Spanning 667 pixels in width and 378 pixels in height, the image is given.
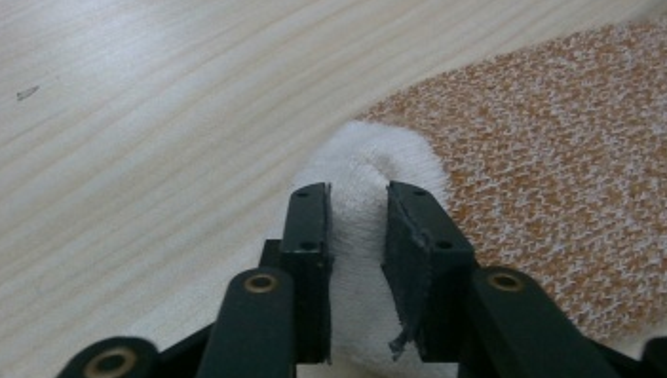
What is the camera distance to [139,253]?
0.13 meters

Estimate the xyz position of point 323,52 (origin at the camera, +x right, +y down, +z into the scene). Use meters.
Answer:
(-0.004, -0.056, 0.169)

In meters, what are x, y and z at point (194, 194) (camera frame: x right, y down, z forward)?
(-0.048, 0.002, 0.142)

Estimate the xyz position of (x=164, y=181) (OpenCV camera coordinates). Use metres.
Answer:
(-0.060, -0.003, 0.144)

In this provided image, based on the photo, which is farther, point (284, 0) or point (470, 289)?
point (284, 0)

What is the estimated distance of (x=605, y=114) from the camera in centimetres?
14.2

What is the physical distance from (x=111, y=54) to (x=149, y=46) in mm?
15

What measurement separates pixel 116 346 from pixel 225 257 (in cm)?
7.5

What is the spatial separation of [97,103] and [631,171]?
18.7 cm

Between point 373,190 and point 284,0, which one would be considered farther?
point 284,0

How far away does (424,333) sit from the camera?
0.08 meters

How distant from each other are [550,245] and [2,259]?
0.17m

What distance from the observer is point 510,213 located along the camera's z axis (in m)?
0.12

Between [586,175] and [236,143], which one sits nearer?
[586,175]

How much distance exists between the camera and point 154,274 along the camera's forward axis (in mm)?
131

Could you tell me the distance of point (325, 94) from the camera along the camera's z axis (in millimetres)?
161

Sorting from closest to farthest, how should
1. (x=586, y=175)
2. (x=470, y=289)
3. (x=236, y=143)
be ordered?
(x=470, y=289), (x=586, y=175), (x=236, y=143)

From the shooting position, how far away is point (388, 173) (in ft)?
0.38

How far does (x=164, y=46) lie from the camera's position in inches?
6.63

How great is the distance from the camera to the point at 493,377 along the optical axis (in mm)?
66

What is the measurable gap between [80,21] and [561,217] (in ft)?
0.65

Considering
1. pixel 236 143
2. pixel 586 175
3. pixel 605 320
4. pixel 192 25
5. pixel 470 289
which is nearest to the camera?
pixel 470 289

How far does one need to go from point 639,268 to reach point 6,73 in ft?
0.75
